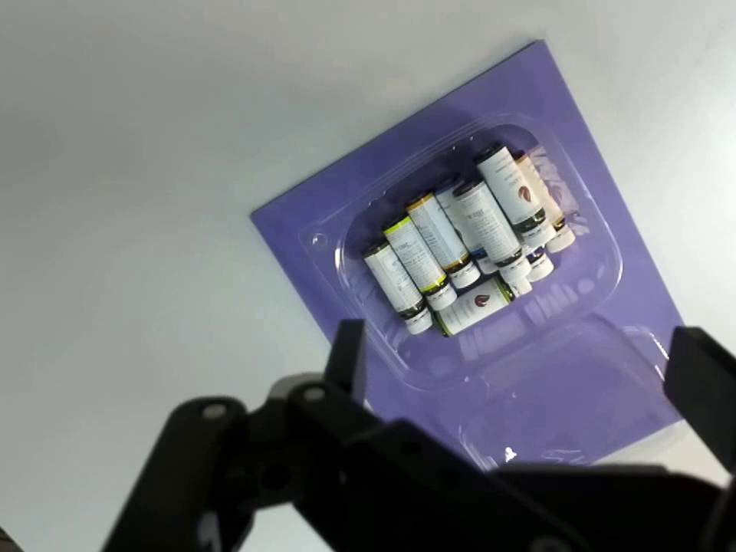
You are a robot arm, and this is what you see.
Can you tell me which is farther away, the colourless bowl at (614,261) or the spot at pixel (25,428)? The spot at pixel (25,428).
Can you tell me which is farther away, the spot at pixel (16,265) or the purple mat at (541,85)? The spot at pixel (16,265).
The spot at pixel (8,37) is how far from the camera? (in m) 0.447 metres.
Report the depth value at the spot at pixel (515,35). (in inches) 15.6 inches.
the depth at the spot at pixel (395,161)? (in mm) 430 millimetres.
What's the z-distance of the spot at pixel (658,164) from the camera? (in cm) 40.4 centimetres.
